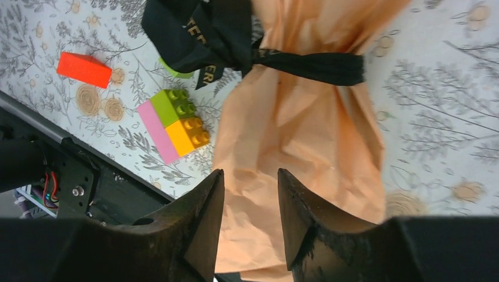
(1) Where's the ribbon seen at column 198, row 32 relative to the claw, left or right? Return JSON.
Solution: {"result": "left"}
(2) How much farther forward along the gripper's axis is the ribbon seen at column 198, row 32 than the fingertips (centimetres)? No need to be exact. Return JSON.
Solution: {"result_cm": 7}
